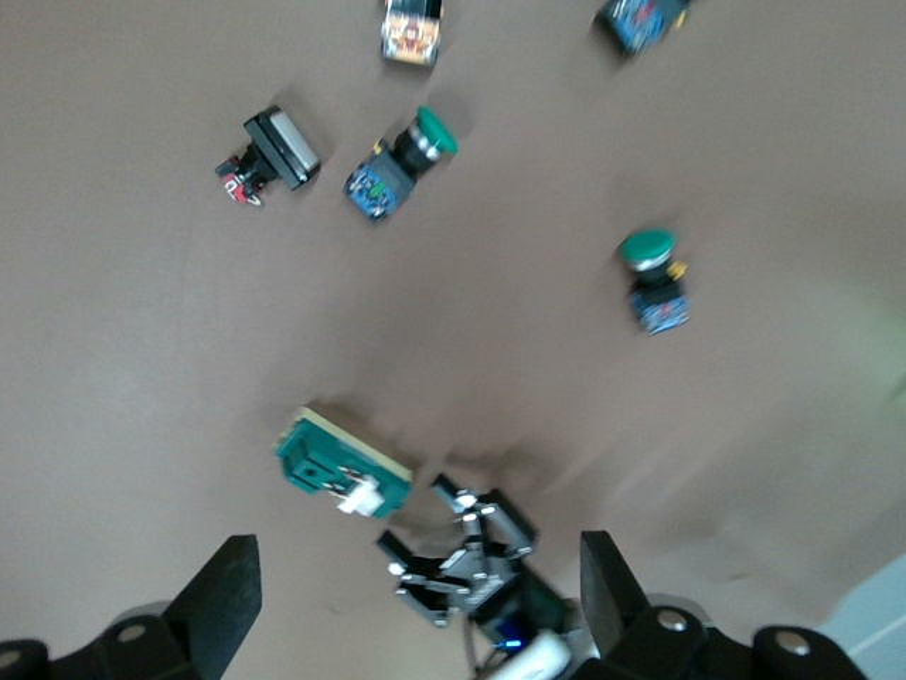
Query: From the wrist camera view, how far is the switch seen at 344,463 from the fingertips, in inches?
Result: The gap between the jaw tips and the switch seen at 344,463 is about 12.4 in.
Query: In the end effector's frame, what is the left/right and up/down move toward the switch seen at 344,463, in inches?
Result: The in-plane displacement from the gripper axis to the switch seen at 344,463 amounts to 3.2 in to the left and 3.1 in down.
